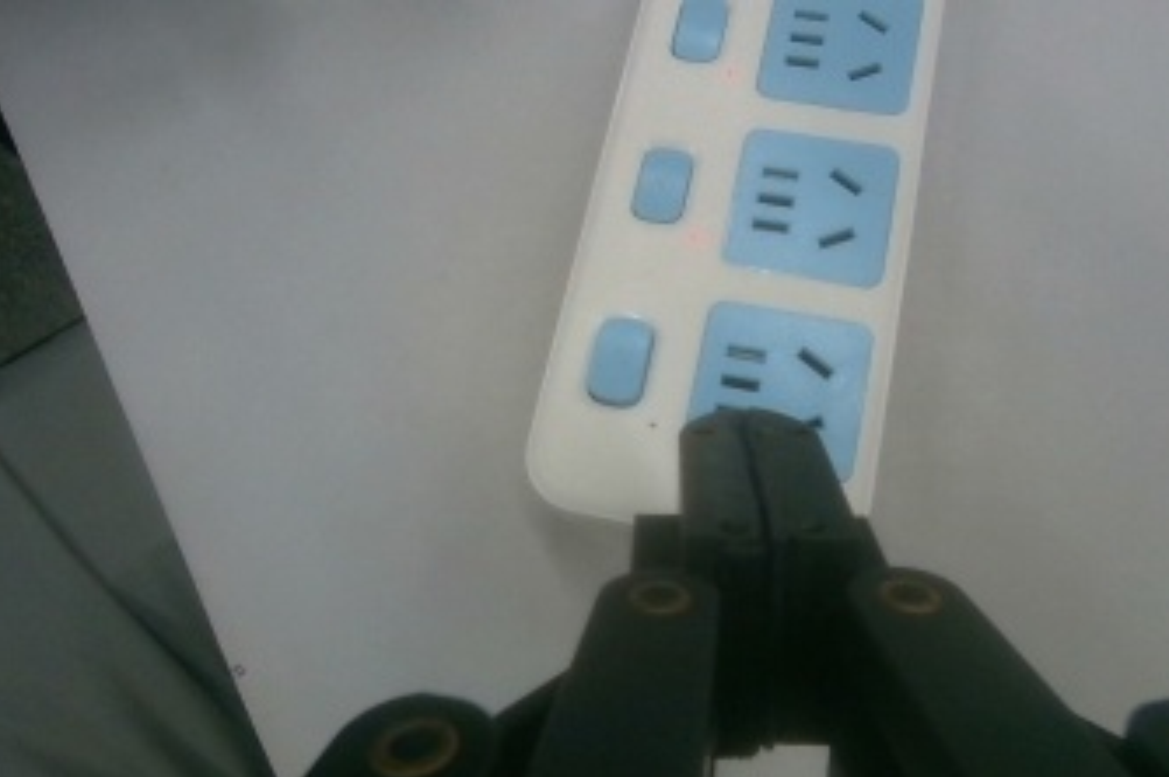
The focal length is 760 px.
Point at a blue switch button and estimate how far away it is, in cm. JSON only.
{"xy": [628, 337], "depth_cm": 15.8}
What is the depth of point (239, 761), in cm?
22.7
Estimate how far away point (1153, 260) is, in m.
0.185
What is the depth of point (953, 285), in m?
0.187
